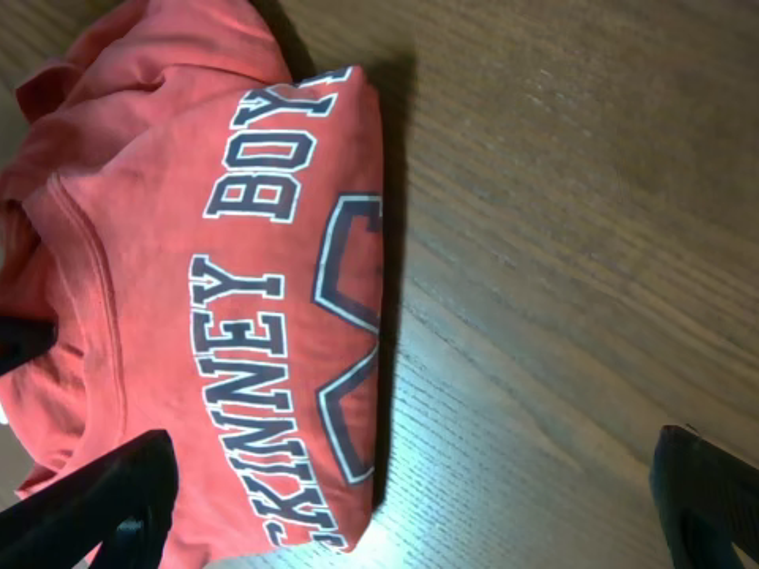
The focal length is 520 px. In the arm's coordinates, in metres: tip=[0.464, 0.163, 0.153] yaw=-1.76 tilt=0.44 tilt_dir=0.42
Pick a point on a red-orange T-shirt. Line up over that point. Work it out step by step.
Red-orange T-shirt: pixel (184, 199)
Where the gripper would land: (496, 331)
Gap right in the picture ≈ -0.136 m
Gap up in the picture ≈ 0.062 m
Picture right, in the arm's axes = (cos(yaw), sin(yaw)) = (cos(-1.76), sin(-1.76)) = (-0.188, -0.982)
Picture up, in the arm's axes = (-sin(yaw), cos(yaw)) = (0.982, -0.188)
Move = gap right × picture right + gap up × picture up = -0.136 × (-0.188, -0.982) + 0.062 × (0.982, -0.188) = (0.086, 0.122) m
Goal = tip + move = (0.464, 0.163) + (0.086, 0.122) = (0.550, 0.285) m
Distance to move = √(0.086² + 0.122²) = 0.149 m
Lined up before the move (within 0.02 m)? 0.149 ≥ 0.02, so no
